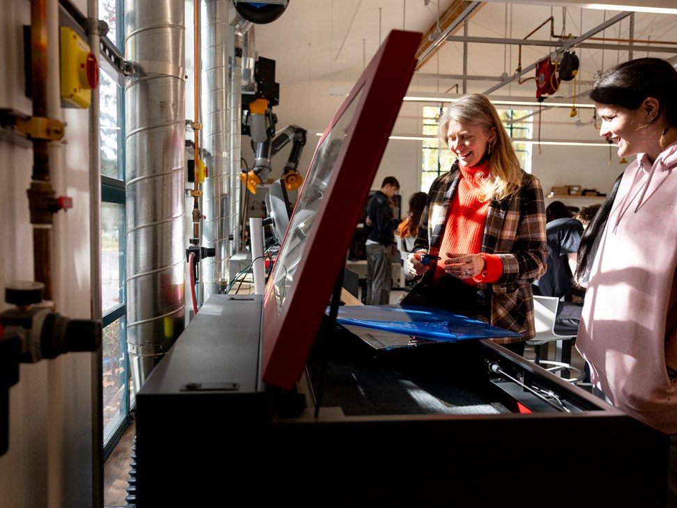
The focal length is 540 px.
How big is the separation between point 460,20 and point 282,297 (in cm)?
455

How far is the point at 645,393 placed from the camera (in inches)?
37.7

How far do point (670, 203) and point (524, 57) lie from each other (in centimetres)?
1210

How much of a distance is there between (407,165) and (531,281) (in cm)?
1058

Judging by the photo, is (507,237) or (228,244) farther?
(228,244)

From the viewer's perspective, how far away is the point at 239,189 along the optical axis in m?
5.73

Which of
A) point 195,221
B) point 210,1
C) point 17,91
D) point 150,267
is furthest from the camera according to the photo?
point 210,1

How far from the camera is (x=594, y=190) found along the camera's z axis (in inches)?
479

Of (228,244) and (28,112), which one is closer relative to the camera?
(28,112)

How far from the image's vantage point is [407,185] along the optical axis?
11.6 m

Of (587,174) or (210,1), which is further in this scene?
(587,174)

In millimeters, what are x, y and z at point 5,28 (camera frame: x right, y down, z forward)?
(-410, -278, 665)

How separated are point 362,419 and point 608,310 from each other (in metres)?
0.74

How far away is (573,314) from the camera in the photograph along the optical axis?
3333 mm

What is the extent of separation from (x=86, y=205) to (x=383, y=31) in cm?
895

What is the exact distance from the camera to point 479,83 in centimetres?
1169

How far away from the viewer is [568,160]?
1235cm

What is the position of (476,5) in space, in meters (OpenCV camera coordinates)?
(1.08, -1.94, 4.22)

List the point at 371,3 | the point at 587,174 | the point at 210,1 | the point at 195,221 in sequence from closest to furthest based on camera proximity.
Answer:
the point at 195,221 → the point at 210,1 → the point at 371,3 → the point at 587,174

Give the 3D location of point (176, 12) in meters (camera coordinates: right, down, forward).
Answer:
(-0.42, -0.63, 1.41)

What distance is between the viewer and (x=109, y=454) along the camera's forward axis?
2.08m

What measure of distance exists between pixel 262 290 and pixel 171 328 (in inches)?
18.1

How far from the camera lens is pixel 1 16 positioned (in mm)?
652
